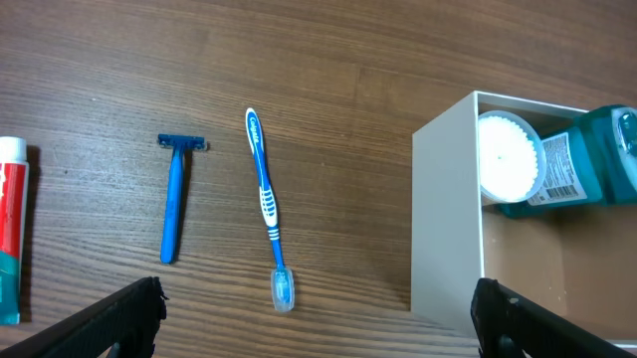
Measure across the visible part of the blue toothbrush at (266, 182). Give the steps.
Actual span ≈ 18.4 cm
Edges: (255, 111), (286, 311)
Span in the image = √((286 - 255)² + (311 - 111)²) = 202 px
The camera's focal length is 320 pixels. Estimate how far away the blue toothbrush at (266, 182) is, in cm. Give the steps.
Depth = focal length · actual span / span in the image = 320 · 18.4 / 202 = 29.1 cm
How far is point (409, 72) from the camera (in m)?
0.367
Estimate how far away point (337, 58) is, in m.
0.352
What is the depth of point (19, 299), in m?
0.250
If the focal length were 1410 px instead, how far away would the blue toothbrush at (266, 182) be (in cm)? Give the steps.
Depth = focal length · actual span / span in the image = 1410 · 18.4 / 202 = 128.4 cm
